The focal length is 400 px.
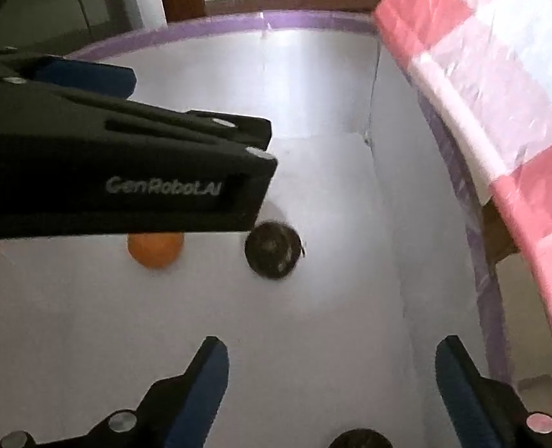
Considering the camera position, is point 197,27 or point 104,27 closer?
point 197,27

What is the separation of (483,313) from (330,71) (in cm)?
21.9

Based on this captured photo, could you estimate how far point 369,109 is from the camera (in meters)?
0.32

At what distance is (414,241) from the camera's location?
0.790 ft

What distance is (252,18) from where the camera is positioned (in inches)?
10.40

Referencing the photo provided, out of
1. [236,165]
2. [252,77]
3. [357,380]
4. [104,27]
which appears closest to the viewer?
[236,165]

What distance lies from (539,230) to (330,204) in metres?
0.21

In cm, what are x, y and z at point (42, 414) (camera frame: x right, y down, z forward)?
(-16.2, 12.3, 21.2)

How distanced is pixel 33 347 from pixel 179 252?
0.13 m

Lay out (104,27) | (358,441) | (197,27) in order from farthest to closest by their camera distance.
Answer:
(104,27), (197,27), (358,441)

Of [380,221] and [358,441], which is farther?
[380,221]

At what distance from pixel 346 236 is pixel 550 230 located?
0.20 m

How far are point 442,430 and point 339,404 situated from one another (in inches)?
2.72

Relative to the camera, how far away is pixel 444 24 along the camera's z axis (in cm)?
12.9

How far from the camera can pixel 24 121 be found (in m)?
0.06

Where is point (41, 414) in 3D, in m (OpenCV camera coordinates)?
(-0.162, 0.121, 0.210)

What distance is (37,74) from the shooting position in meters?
0.13

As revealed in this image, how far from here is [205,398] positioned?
3.67 inches

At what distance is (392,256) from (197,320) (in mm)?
148

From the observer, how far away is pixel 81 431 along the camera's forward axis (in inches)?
9.20

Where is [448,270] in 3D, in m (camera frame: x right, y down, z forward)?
(0.088, 0.023, 0.188)

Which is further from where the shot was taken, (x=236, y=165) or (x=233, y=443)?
(x=233, y=443)

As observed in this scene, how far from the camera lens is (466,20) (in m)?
0.12
